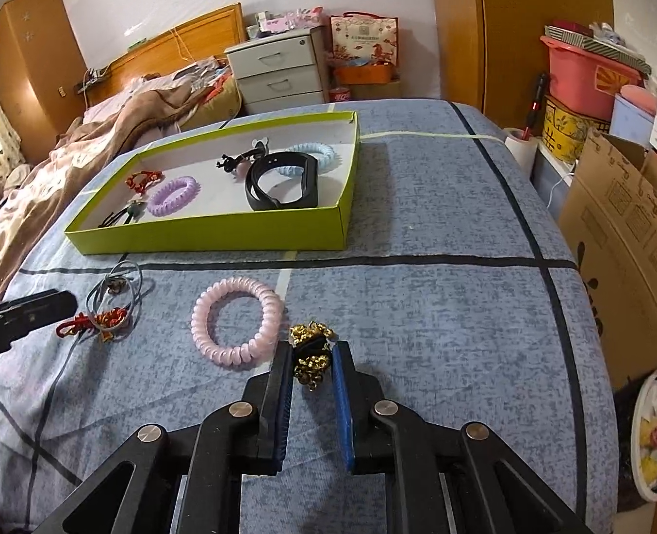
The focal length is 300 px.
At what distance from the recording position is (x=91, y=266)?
0.213 metres

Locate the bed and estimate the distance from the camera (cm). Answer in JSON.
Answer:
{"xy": [434, 300], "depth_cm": 14.3}

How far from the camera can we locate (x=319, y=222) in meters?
0.161

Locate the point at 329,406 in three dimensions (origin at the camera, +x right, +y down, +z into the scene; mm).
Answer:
(1, 59, 118)

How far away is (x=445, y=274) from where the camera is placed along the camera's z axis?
0.152m

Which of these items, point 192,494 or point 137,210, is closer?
point 192,494

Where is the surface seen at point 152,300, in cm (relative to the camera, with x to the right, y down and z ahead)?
(-11.6, 2.2, 17.2)

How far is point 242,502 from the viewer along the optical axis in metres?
0.091

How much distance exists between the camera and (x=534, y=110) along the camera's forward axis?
2.293 feet

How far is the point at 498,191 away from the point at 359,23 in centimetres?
147.3

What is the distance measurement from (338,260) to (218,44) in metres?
1.777

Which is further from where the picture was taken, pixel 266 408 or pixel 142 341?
pixel 142 341

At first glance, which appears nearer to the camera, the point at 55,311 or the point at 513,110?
the point at 55,311

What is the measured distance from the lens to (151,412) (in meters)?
0.121

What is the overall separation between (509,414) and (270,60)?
138.1 cm

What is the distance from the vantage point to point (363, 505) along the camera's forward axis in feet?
0.284

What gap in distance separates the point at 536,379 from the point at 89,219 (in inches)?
15.23

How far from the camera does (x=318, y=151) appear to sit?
258mm
